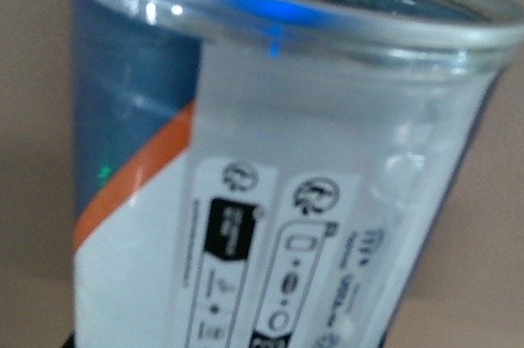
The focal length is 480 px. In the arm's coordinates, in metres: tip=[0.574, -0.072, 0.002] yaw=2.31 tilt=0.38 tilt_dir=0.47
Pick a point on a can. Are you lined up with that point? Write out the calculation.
Can: at (282, 88)
Going straight down, the gripper lands at: (225, 300)
Gap right in the image: about 0.020 m
Gap up in the image: about 0.101 m
Image right, in the arm's axes = (cos(yaw), sin(yaw)) = (cos(2.31), sin(2.31)) = (-0.674, 0.739)
Image up, in the arm's axes = (-sin(yaw), cos(yaw)) = (-0.739, -0.674)
Move = gap right * image right + gap up * image up = 0.020 * (-0.674, 0.739) + 0.101 * (-0.739, -0.674) = (-0.088, -0.053) m
Target = tip + move = (0.574, -0.072) + (-0.088, -0.053) = (0.486, -0.125) m
Length of the move = sqrt((-0.088)^2 + (-0.053)^2) = 0.103 m
Lined up (within 0.02 m)? 0.103 >= 0.02, so no
